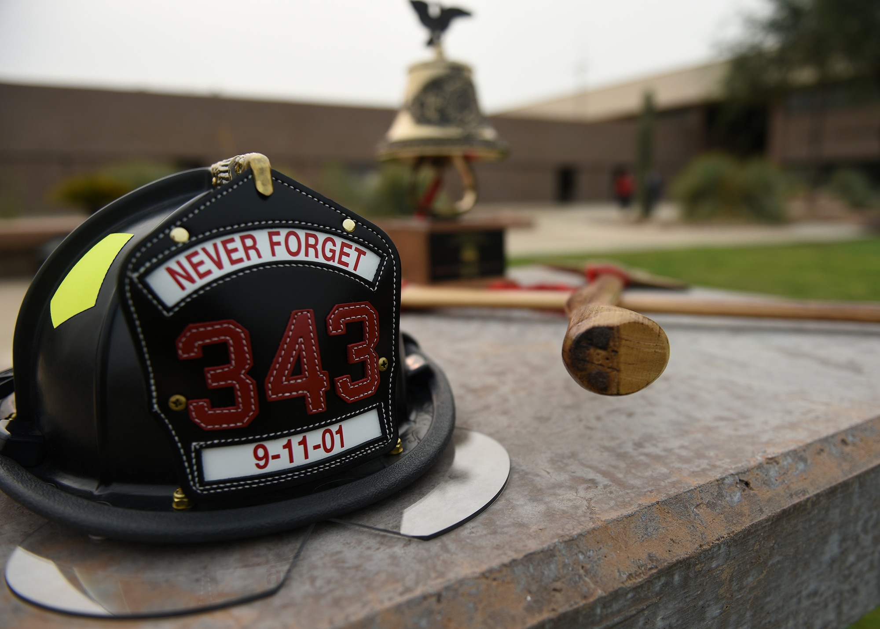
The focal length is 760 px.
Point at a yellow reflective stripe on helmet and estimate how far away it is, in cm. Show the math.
Location: (85, 279)
Opposite edges: (52, 326), (120, 233)
Apparent size = sqrt((120 - 52)^2 + (326 - 233)^2) = 115 px
Real size: about 5.7 cm
Distance from the camera = focal length * real size / apparent size = 760 * 5.7 / 115 = 37.7 cm
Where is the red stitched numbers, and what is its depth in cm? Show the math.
Location: (280, 365)
Opposite edges: (187, 403), (377, 342)
Apparent size = sqrt((377 - 187)^2 + (403 - 342)^2) = 200 px
Real size: about 9.2 cm
Distance from the camera = focal length * real size / apparent size = 760 * 9.2 / 200 = 35.0 cm
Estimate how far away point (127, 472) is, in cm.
35.4
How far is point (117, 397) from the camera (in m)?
0.351
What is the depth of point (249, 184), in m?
0.346
